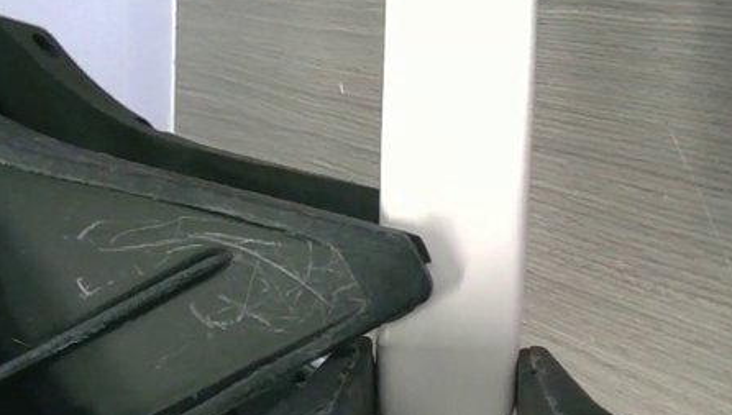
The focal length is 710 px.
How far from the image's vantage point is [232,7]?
0.535 meters

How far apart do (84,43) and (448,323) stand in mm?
595

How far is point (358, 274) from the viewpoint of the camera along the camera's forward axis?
12.5 cm

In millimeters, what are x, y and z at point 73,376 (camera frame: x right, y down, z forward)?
(-52, 30, 132)

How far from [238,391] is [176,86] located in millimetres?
516

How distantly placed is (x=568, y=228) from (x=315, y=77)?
20.8 cm

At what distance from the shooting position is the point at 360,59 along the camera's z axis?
0.429 metres

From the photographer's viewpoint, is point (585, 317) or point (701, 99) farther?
point (585, 317)

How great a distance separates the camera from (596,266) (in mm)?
311

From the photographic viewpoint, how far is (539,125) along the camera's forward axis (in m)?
0.331

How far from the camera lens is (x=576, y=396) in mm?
105

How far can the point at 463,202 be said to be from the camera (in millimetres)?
130

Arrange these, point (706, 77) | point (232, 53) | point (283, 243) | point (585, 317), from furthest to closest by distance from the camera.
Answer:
point (232, 53) > point (585, 317) > point (706, 77) > point (283, 243)

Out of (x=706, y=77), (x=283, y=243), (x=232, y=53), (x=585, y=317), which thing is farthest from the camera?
(x=232, y=53)

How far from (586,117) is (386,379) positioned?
0.703ft

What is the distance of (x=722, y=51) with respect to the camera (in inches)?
10.27

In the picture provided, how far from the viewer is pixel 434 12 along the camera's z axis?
0.131m

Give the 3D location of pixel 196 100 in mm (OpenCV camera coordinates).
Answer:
(-129, -81, 587)

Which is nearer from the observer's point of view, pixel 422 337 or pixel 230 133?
pixel 422 337

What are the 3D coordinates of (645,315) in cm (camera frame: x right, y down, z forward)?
(12.1, 4.7, 29.2)

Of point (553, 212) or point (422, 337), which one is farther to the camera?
point (553, 212)

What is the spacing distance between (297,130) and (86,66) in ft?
0.871
